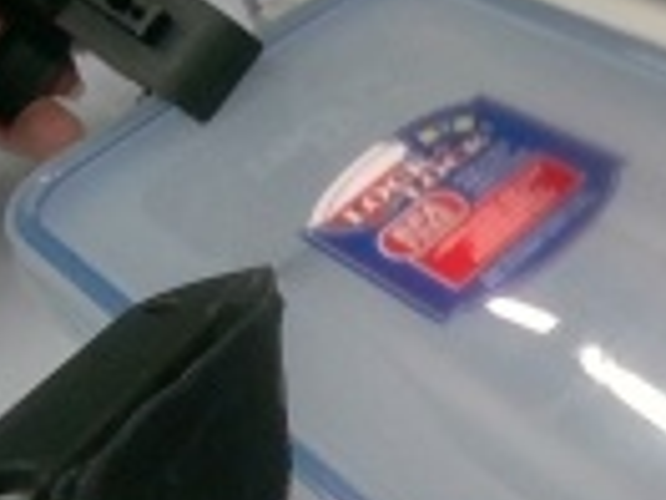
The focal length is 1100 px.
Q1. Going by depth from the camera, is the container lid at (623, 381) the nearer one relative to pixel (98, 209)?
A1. Yes.

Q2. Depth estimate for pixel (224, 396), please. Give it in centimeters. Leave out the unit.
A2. 8.6

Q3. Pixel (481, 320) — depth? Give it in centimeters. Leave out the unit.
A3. 19.0

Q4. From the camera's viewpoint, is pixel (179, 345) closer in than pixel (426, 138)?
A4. Yes.

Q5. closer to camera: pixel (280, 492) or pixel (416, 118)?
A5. pixel (280, 492)

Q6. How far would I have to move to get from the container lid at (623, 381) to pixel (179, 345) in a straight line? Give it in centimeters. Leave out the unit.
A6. 10.6

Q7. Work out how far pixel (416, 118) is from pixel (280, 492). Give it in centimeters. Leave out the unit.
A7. 15.5

